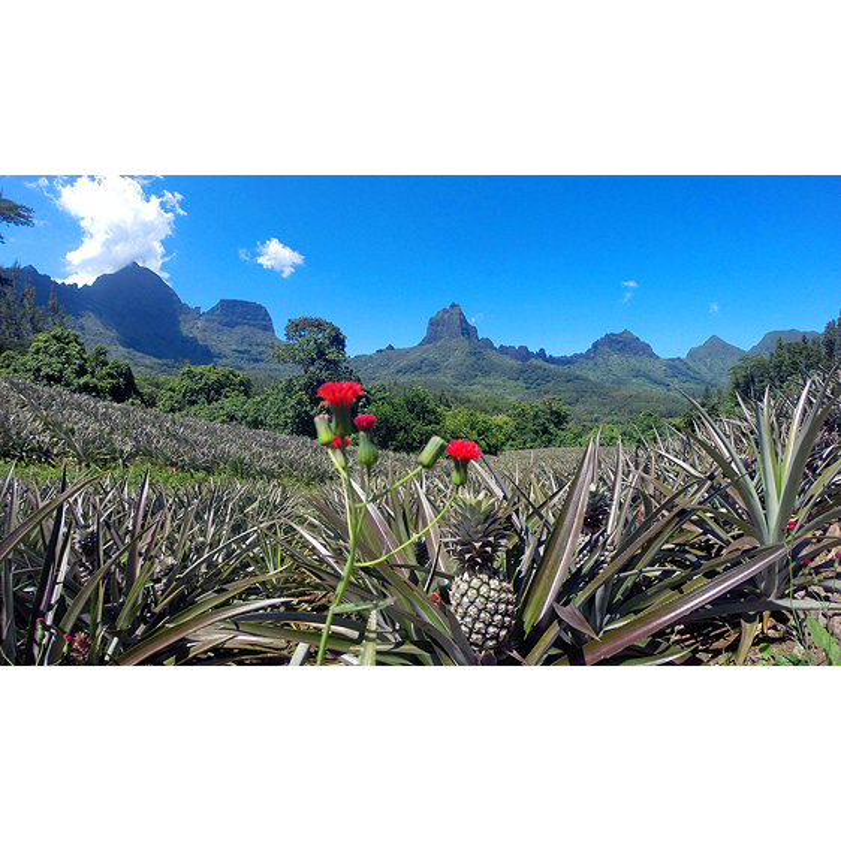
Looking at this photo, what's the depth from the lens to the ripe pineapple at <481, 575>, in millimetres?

~774 millimetres

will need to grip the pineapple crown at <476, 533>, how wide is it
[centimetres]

~9.7 centimetres

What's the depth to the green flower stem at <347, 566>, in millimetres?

~692 millimetres

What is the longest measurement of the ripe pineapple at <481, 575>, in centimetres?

~24.4 centimetres

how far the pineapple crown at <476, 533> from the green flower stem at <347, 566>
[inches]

~8.1 inches

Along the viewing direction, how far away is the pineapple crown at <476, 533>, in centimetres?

~76.8 centimetres

